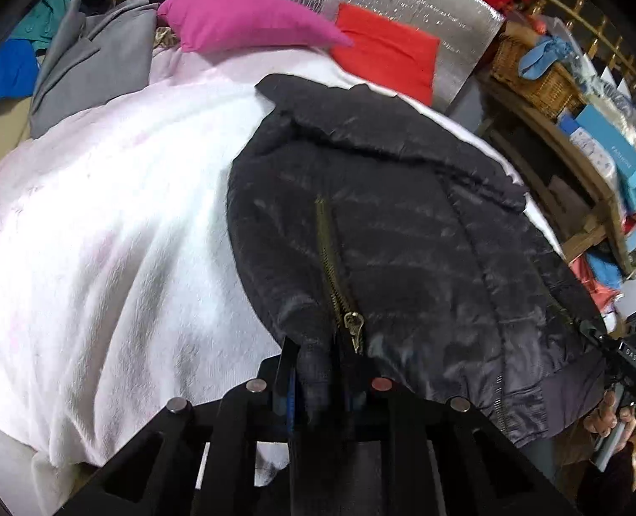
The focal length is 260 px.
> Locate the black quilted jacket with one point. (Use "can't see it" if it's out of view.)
(x=403, y=233)
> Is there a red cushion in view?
Yes.
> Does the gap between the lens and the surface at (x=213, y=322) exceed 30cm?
No.
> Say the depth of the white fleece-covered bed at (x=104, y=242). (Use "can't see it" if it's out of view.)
It's 13.4cm away.
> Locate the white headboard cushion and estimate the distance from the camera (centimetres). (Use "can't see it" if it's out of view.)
can't see it
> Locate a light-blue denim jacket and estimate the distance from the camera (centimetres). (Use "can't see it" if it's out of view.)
can't see it
